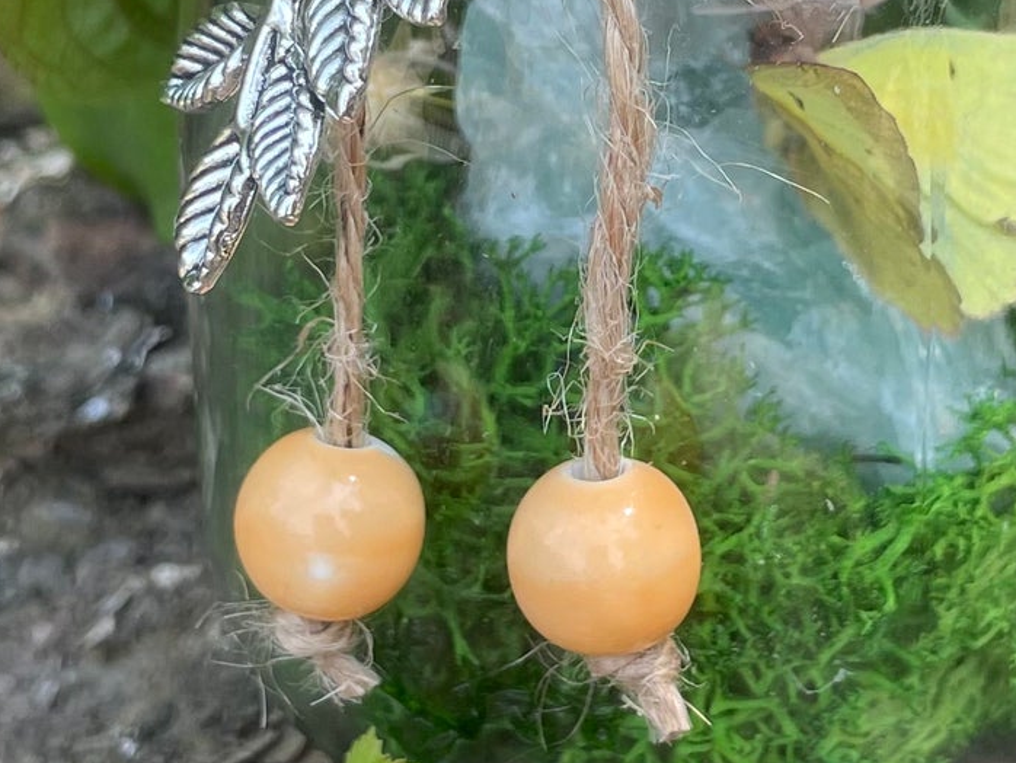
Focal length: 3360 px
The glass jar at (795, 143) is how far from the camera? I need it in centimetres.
about 21.2 cm
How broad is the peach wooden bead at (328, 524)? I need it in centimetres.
about 1.2 cm
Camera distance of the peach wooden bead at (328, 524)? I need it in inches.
about 8.2 in
